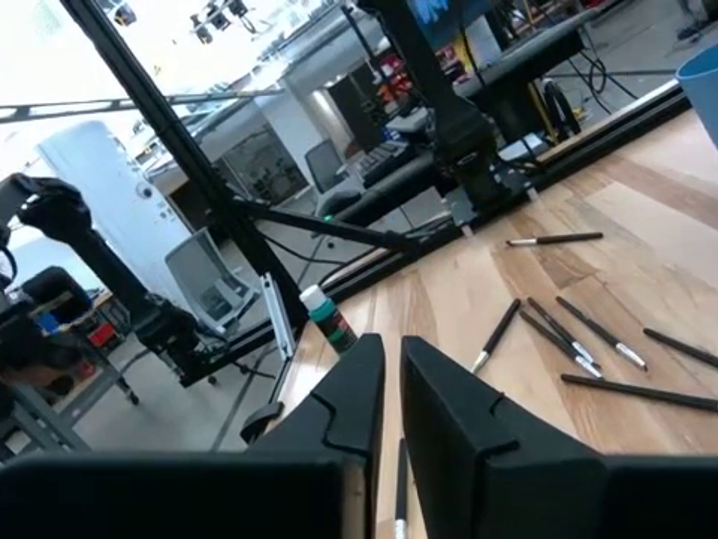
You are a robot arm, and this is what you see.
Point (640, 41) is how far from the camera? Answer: 502 cm.
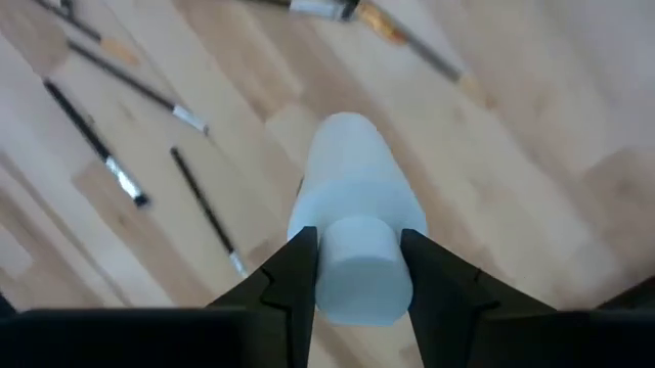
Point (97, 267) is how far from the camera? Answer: 32 cm.
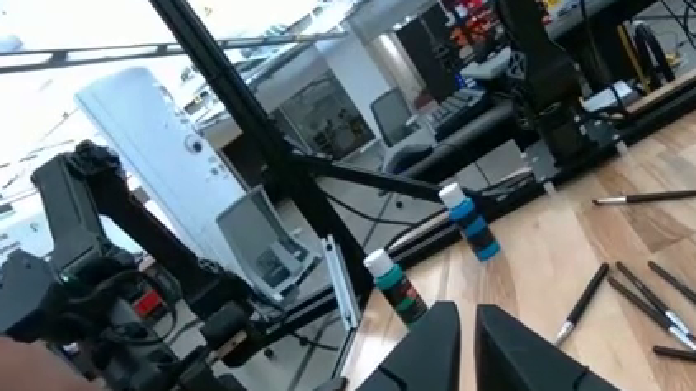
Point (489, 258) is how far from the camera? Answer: 65 cm.
